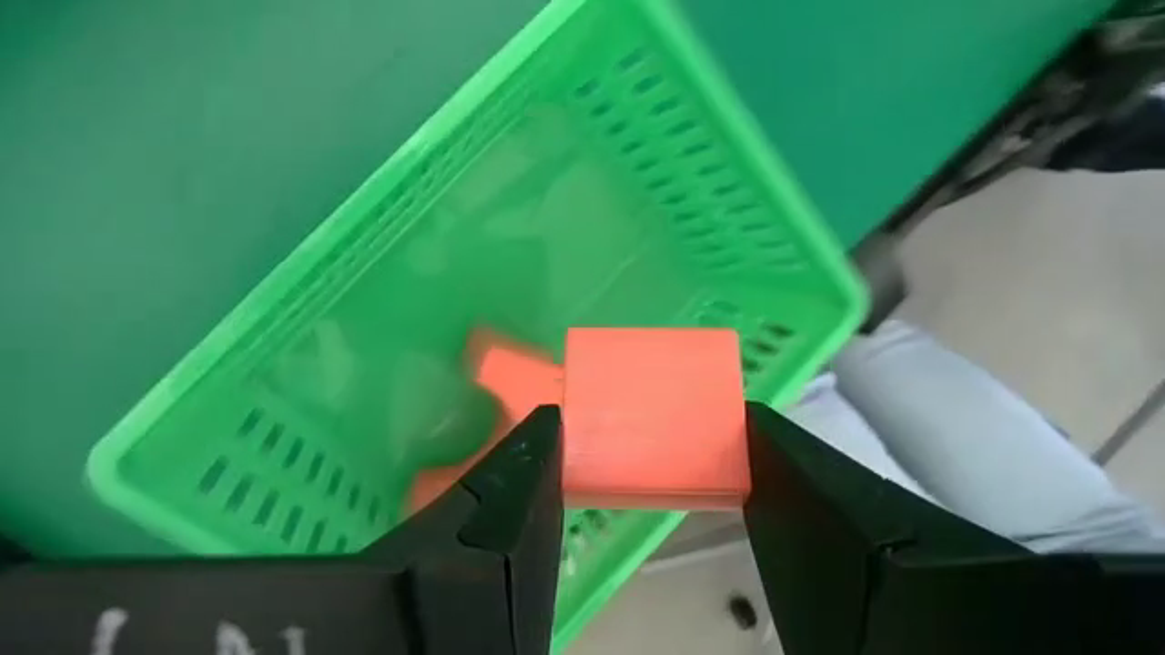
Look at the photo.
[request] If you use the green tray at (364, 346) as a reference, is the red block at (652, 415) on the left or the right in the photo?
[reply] right
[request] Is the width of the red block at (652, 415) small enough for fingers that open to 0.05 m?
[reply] yes
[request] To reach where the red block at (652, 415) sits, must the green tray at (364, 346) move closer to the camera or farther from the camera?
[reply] closer
